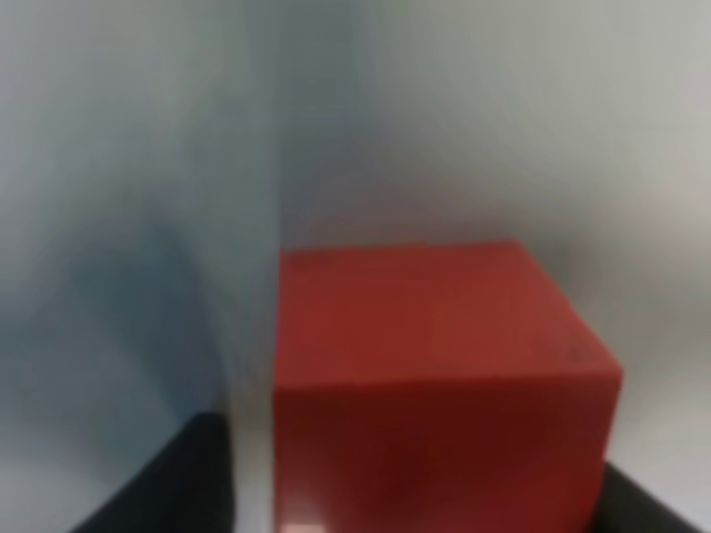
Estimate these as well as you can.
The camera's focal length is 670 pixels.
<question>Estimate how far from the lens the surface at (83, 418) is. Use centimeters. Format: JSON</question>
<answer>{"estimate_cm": 11.7}</answer>
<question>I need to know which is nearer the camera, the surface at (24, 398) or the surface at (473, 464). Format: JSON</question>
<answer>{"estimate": "surface at (473, 464)"}</answer>
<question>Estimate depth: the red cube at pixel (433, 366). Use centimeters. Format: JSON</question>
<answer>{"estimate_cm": 8.6}</answer>
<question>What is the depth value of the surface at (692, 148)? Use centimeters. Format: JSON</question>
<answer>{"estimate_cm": 11.0}</answer>
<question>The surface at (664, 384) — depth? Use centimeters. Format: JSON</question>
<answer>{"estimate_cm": 12.8}</answer>
